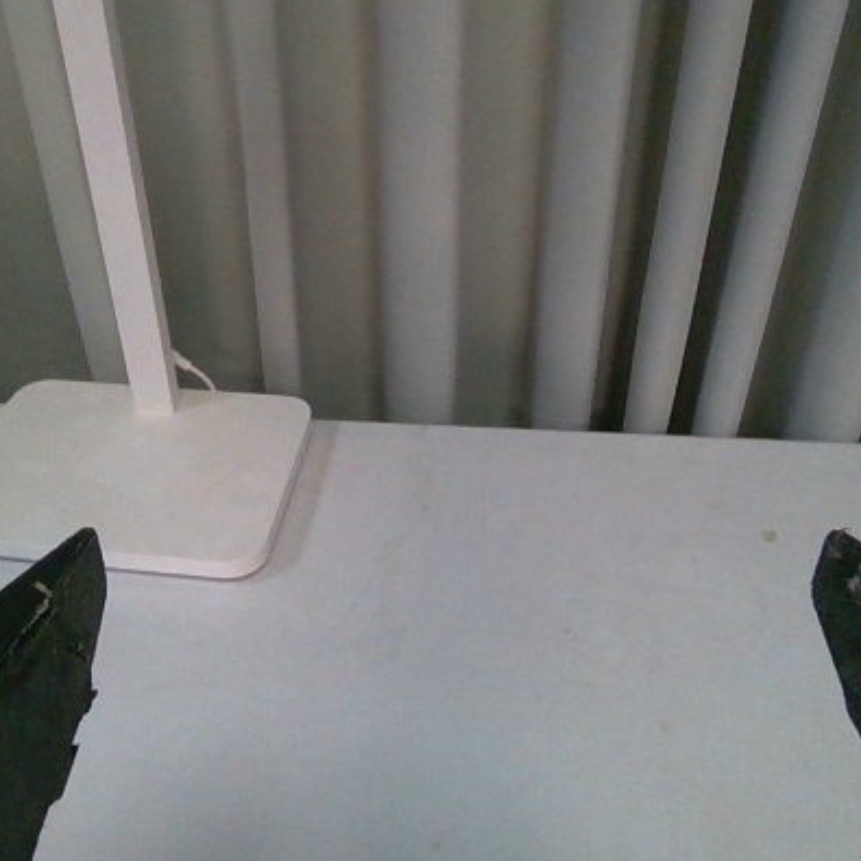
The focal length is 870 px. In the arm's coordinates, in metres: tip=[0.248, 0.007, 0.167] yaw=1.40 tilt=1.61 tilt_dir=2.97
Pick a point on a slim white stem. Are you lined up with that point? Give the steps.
Slim white stem: pixel (86, 105)
Where the gripper would land, going straight down: below the picture
Offset right in the picture ~ -0.155 m
Offset up in the picture ~ 0.372 m
Picture right, in the arm's axes = (cos(yaw), sin(yaw)) = (cos(1.40), sin(1.40)) = (0.170, 0.985)
Picture up, in the arm's axes = (-sin(yaw), cos(yaw)) = (-0.985, 0.170)
Move = offset right * picture right + offset up * picture up = -0.155 * (0.170, 0.985) + 0.372 * (-0.985, 0.170) = (-0.393, -0.089) m
Goal = tip + move = (0.248, 0.007) + (-0.393, -0.089) = (-0.145, -0.082) m
Distance to move = sqrt((-0.393)**2 + (-0.089)**2) = 0.403 m
Lined up (within 0.02 m)? 0.403 >= 0.02, so no
